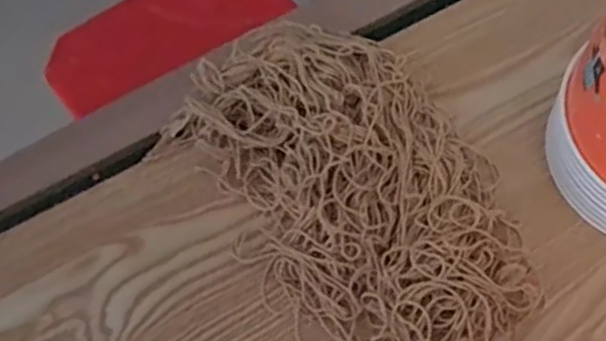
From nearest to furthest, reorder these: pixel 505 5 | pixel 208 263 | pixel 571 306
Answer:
pixel 571 306 → pixel 208 263 → pixel 505 5

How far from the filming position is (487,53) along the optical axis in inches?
20.82

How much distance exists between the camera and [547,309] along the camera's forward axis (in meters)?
0.432

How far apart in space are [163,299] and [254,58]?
7.21 inches

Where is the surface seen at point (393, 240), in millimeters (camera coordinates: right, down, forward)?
(62, 48, 444)

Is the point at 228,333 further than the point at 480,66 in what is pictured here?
No

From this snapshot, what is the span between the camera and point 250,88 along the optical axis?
0.499 metres

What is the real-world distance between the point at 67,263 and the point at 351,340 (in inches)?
8.61

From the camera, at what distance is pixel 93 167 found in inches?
21.89

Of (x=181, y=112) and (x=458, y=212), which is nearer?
(x=458, y=212)

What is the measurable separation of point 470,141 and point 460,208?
74 millimetres

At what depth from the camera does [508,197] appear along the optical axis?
0.469 metres

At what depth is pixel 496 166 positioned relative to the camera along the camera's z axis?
1.578 feet

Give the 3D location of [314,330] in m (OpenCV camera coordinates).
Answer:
(0.009, 0.108, 0.450)

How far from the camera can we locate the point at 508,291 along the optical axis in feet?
1.380

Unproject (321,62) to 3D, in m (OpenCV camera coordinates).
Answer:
(0.014, -0.078, 0.485)

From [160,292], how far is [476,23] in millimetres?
326

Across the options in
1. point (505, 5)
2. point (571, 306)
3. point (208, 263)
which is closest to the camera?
point (571, 306)

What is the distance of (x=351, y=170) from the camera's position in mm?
456

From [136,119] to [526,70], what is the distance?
0.317 m

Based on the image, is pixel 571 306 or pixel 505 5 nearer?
pixel 571 306

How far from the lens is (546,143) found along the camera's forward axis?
1.562 ft

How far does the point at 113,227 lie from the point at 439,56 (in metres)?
0.282
